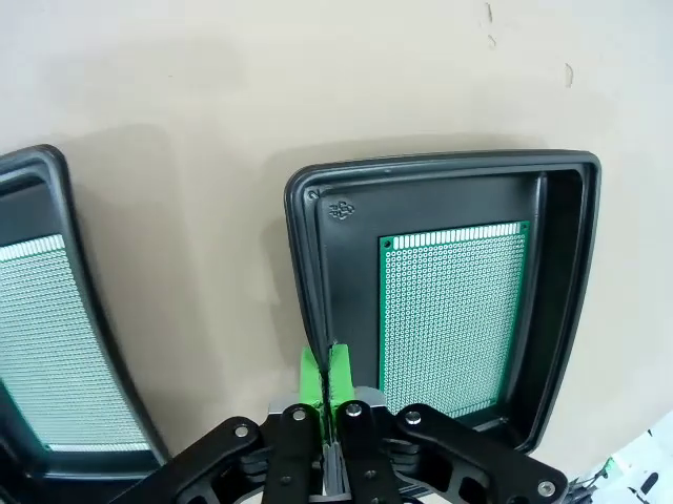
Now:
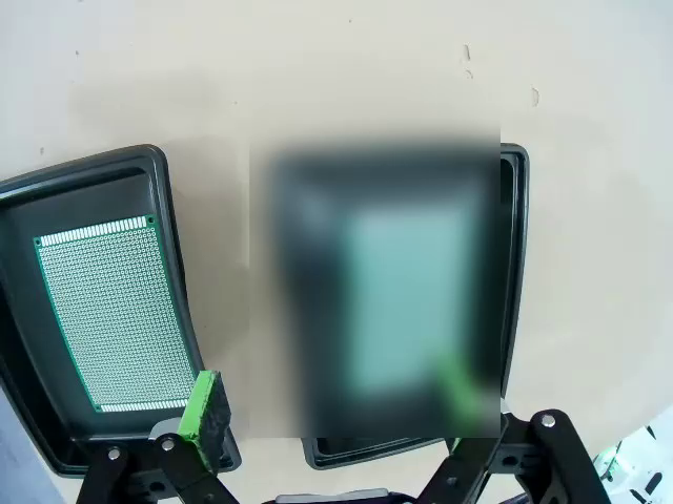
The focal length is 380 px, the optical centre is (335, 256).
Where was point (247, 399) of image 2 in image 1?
hidden
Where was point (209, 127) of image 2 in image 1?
[138, 112]
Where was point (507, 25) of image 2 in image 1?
out of view
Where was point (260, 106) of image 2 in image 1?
[205, 80]
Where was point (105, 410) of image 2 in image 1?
[54, 448]
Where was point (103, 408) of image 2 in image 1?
[52, 447]
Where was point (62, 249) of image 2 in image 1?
out of view
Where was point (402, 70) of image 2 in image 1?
[404, 31]
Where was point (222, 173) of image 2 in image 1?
[156, 174]
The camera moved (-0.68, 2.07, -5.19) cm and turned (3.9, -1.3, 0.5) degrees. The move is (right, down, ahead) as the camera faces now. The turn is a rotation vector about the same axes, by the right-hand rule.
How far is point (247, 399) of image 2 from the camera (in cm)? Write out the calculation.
In image 1: hidden, so can't triangulate
Depth ≈ 22.2 cm
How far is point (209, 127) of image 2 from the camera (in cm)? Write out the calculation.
In image 1: (138, 112)
Lens distortion: too large to triangulate
Depth ≈ 17.6 cm
